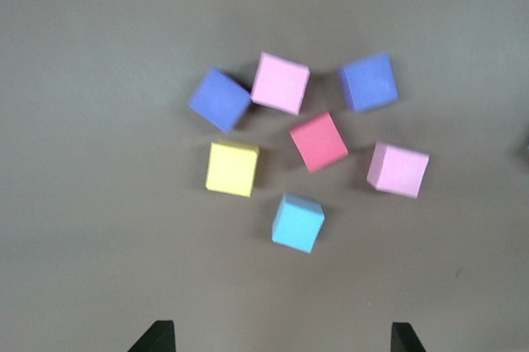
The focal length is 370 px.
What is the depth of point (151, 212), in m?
0.569
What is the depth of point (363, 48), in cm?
52.5
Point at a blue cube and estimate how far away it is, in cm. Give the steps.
Pixel: (366, 78)
Edges: (343, 89), (393, 76)
Size in pixels = √((393 − 343)² + (89 − 76)²) = 52 px
Real size ≈ 6.6 cm
Depth = focal length × real size / size in pixels = 370 × 6.6 / 52 = 47.0 cm
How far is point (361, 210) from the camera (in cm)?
59.1
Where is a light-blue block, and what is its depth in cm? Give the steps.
Pixel: (299, 217)
Edges: (290, 246), (306, 198)
Size in pixels = √((306 − 290)² + (246 − 198)²) = 51 px
Real size ≈ 7.8 cm
Depth = focal length × real size / size in pixels = 370 × 7.8 / 51 = 56.6 cm
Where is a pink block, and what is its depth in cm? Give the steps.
Pixel: (280, 79)
Edges: (255, 76), (304, 90)
Size in pixels = √((304 − 255)² + (90 − 76)²) = 51 px
Real size ≈ 6.4 cm
Depth = focal length × real size / size in pixels = 370 × 6.4 / 51 = 46.4 cm
